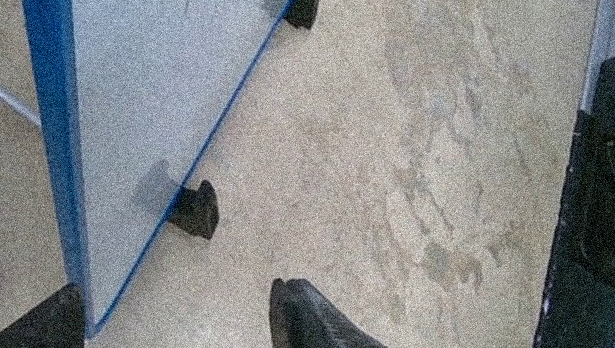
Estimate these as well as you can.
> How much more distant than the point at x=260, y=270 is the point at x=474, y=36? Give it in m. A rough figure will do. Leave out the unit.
0.17
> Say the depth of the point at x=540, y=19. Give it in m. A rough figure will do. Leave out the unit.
0.54
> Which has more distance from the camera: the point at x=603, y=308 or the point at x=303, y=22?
point at x=603, y=308
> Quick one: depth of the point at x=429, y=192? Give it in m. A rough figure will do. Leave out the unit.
0.40
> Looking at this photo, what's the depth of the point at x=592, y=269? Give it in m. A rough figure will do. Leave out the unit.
0.45
